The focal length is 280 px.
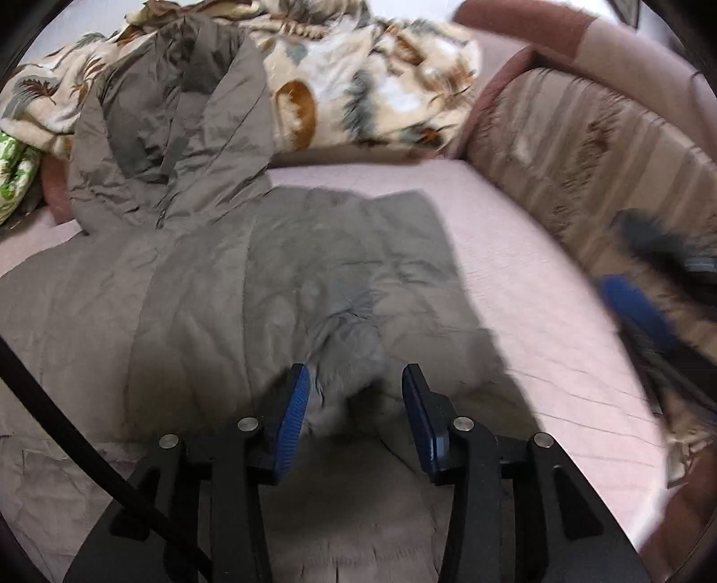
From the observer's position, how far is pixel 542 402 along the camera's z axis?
0.204 meters

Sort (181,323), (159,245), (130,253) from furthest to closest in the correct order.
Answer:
1. (159,245)
2. (130,253)
3. (181,323)

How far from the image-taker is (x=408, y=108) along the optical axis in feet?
1.199

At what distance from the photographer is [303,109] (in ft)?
1.022

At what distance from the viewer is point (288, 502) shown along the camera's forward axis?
0.382ft

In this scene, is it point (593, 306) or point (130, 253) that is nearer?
point (130, 253)

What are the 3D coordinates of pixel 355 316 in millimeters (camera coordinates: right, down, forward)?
(-1, 10, 168)

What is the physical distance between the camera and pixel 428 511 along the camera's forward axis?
0.396 feet

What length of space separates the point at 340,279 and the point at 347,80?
0.319 m

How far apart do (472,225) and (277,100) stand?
0.330 m

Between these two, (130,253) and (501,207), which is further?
(501,207)

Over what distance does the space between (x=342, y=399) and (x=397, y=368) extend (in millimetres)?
36

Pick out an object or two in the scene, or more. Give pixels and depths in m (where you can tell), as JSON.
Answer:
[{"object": "sleeve cuff", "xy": [345, 354], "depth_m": 0.150}, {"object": "pink bed cover", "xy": [516, 251], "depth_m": 0.344}, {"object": "black cable", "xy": [67, 426]}, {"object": "grey-brown quilted hooded jacket", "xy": [202, 278]}]

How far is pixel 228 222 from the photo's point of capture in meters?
0.229

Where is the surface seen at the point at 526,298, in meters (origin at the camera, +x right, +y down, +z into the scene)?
(0.204, -0.001, 0.288)

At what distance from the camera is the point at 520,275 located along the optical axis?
312 millimetres

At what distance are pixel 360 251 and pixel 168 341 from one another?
144 mm

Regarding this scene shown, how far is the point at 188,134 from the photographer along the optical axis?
24.3cm
